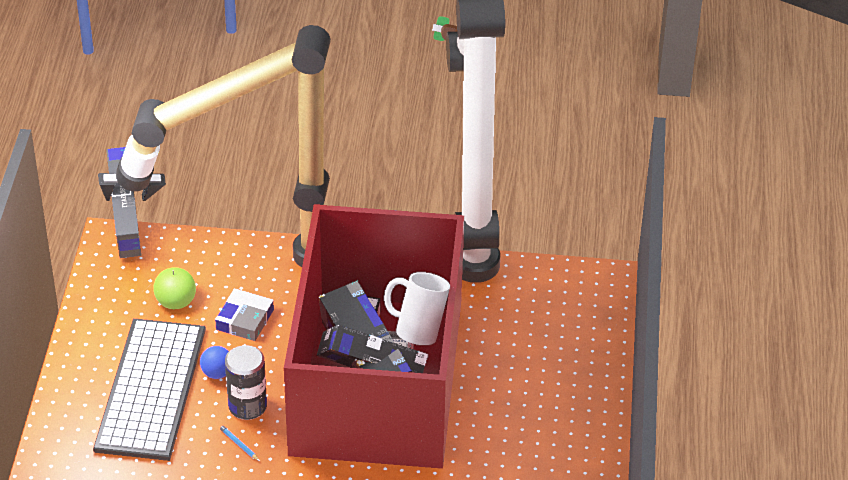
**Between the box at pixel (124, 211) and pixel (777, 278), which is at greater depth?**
pixel (777, 278)

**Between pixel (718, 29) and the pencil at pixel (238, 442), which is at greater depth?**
pixel (718, 29)

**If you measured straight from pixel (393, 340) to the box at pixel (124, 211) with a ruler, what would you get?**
approx. 0.56 m

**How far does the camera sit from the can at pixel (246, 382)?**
approx. 3.63 m

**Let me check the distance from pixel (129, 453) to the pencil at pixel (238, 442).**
approx. 0.18 m

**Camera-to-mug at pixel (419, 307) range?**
approx. 3.60 m

